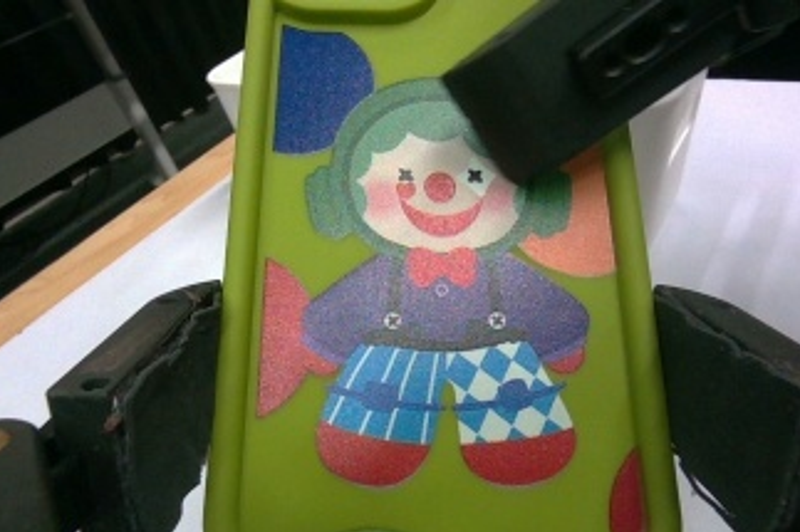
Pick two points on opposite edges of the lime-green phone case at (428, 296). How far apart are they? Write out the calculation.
True span ≈ 6.9 cm
Edge pixels: (224, 296), (650, 296)
Span in the image = 650 - 224 = 426 px
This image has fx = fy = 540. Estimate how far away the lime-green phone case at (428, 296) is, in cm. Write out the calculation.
Distance = focal length · true span / span in the image = 540 · 6.9 / 426 = 8.7 cm
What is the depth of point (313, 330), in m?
0.09
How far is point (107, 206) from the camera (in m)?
1.87
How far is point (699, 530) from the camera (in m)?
0.18
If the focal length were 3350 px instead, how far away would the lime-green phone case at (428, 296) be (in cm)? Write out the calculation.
Distance = focal length · true span / span in the image = 3350 · 6.9 / 426 = 54.3 cm
